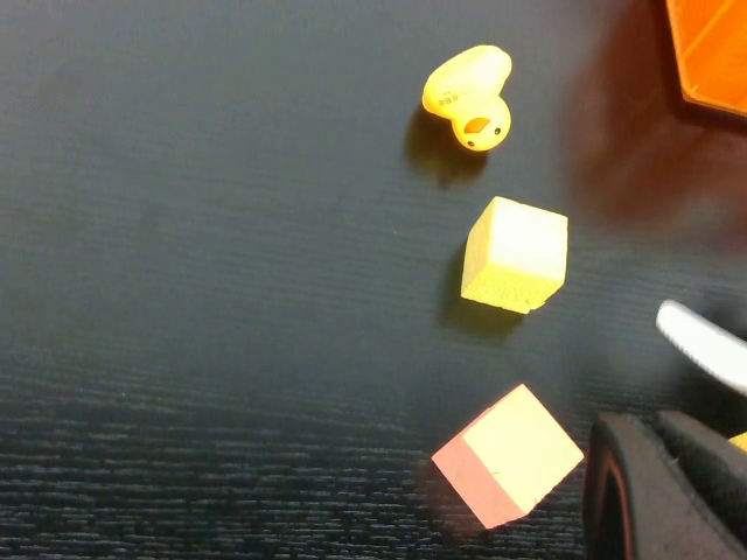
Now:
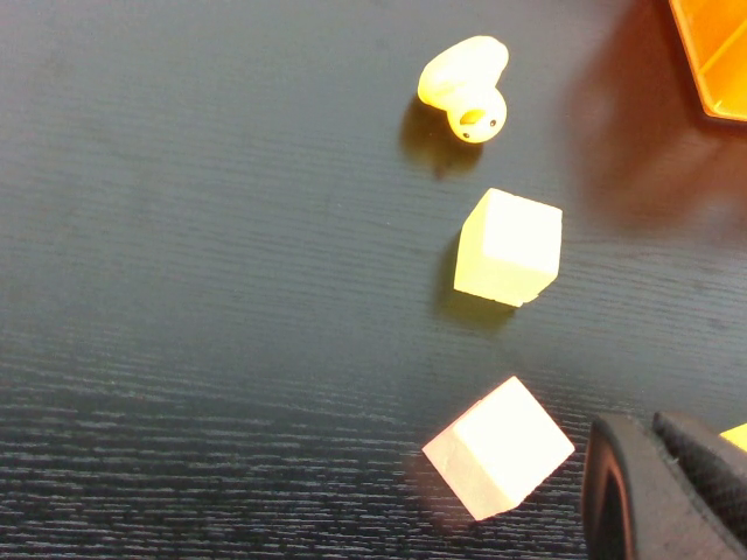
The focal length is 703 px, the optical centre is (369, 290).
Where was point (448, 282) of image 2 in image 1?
[455, 291]
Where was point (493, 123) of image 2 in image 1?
[497, 131]
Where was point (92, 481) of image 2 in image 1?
[104, 493]
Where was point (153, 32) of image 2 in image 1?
[159, 46]
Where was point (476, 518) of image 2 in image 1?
[486, 526]
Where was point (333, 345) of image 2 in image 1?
[341, 355]
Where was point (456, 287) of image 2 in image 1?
[464, 295]
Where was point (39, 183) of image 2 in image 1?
[48, 198]
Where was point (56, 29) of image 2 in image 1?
[64, 45]
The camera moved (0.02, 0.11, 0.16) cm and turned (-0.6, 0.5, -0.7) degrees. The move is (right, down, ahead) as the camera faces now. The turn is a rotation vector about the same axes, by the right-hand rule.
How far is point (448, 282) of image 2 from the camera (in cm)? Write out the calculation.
Same point in image 1: (455, 291)
Lens distortion: small
With the camera's turn undone = (455, 291) rotated by (0.6, -0.5, 0.7) degrees = (449, 285)
Shift in y = 285 − 282 = 3 px, too small to triangulate
Depth by eye ≈ 34.5 cm
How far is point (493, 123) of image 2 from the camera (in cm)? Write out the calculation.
Same point in image 1: (497, 131)
Lens distortion: small
With the camera's turn undone = (497, 131) rotated by (0.6, -0.5, 0.7) degrees = (493, 125)
Shift in y = 125 − 123 = 2 px, too small to triangulate
Depth by eye ≈ 36.9 cm
